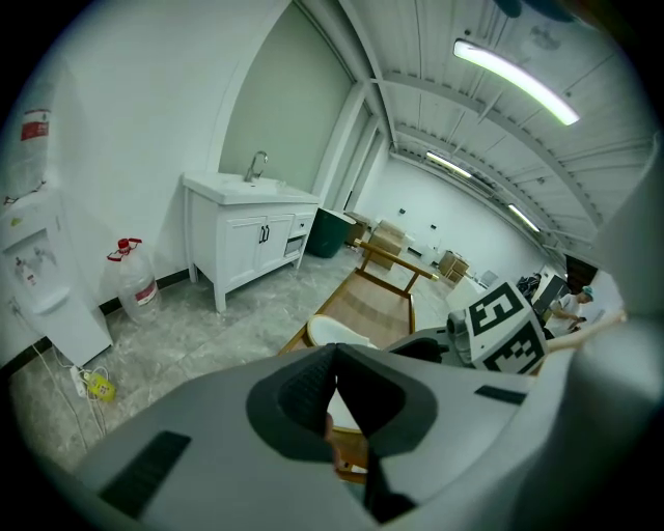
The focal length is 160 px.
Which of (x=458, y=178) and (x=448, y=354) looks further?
(x=458, y=178)

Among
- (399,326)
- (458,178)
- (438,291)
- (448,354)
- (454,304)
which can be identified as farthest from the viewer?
(458,178)

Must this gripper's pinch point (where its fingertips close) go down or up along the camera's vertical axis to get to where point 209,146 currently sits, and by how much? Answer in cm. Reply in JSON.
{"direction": "up", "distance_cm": 81.4}

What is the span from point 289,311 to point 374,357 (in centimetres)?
121.1

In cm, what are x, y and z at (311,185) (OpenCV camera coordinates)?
(-29.6, -122.1, 218.1)

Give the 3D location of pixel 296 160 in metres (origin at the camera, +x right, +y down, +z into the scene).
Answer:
(-0.415, -1.251, 1.612)

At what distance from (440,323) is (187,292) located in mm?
2765

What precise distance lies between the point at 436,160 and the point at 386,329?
493.1cm

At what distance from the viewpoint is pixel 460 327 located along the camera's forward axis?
136 millimetres

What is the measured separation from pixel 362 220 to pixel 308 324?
9.125 ft

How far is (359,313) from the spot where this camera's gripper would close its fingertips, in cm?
39.0

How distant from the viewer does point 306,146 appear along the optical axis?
5.310 feet

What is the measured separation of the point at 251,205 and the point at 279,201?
0.673 feet

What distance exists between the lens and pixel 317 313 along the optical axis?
15.82 inches

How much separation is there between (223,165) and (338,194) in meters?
2.501

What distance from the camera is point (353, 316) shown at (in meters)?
0.456

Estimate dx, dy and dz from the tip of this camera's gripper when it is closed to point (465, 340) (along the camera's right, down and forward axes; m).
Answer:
(0.132, 0.025, 0.015)

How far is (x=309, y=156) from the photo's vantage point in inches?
69.54

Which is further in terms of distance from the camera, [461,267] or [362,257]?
[461,267]

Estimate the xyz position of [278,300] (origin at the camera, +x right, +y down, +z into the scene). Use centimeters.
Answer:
(-44.1, 28.2, 125.0)

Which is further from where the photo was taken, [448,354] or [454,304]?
[454,304]

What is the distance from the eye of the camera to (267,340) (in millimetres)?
919

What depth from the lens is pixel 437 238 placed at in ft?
13.907

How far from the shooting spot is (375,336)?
1.351 feet

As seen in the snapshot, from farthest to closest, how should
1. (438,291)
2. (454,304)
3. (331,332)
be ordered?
(438,291) > (454,304) > (331,332)

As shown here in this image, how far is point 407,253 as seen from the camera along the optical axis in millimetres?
4307

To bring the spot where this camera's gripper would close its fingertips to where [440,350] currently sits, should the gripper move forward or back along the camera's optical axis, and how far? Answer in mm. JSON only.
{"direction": "forward", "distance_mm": 43}
